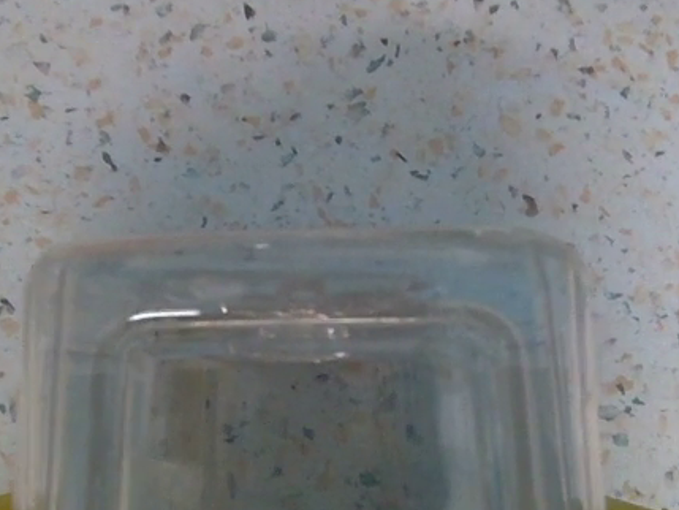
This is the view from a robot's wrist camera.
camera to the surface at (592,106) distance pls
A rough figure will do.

Close to 0.12 m.

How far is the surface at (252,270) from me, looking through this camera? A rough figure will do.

Depth: 0.11 m.

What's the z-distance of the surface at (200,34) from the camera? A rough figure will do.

Estimated at 0.12 m.

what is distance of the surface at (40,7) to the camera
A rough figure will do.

Around 0.11 m.

